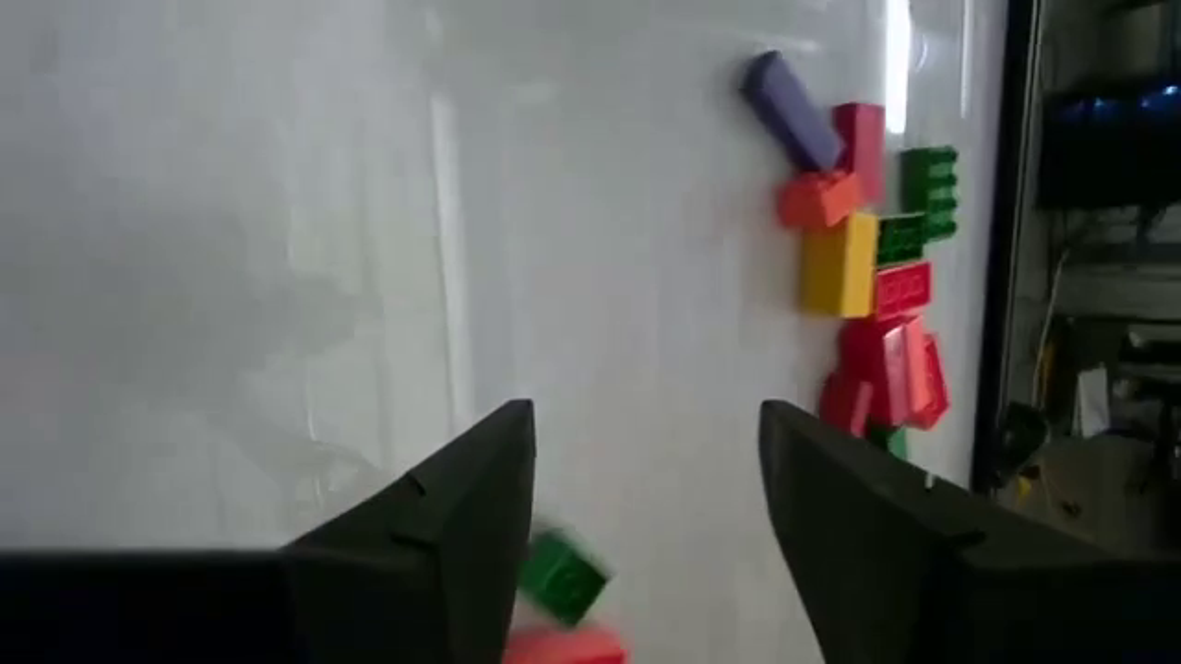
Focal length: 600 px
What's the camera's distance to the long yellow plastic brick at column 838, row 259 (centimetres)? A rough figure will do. 34
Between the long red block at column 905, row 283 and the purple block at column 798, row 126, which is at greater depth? long red block
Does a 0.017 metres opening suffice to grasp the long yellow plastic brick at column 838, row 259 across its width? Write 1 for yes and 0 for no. 0
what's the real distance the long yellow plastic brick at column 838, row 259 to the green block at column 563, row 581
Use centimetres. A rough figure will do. 23
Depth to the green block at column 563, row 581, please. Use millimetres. 265
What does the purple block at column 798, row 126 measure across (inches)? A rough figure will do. 1
